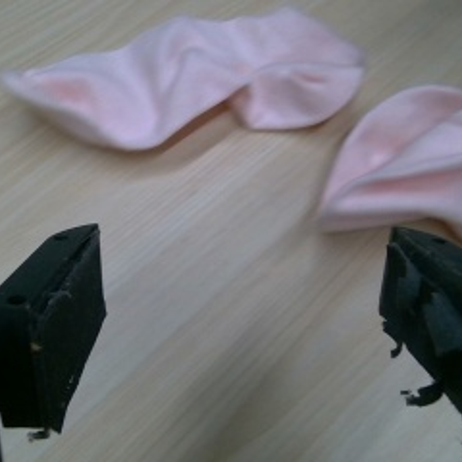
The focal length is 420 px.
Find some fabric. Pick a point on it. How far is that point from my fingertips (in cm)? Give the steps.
Where the fingertips would meet: pixel (241, 258), depth ≈ 11.4 cm
Fabric: pixel (187, 72), depth ≈ 18.6 cm
Ahead = object depth - fingertip depth = 18.6 - 11.4 = 7.2 cm
Right of the fingertips ≈ -1.8 cm
Down from the fingertips ≈ -7.8 cm
Straight-line distance = √(ahead² + right² + down²) = √(7.2² + (-1.8)² + (-7.8)²) = 10.8 cm
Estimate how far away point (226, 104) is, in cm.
20.5
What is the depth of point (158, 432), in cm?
13.7
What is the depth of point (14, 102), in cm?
21.1
